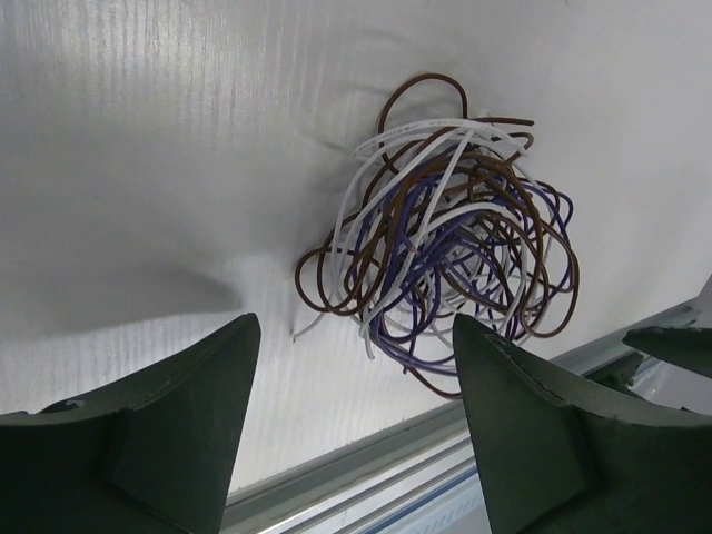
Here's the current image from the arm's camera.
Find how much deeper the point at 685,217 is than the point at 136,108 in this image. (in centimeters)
28.4
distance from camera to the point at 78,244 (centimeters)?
11.4
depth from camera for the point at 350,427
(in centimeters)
23.0
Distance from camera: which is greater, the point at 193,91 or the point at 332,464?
point at 332,464
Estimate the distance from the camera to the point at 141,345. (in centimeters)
13.8
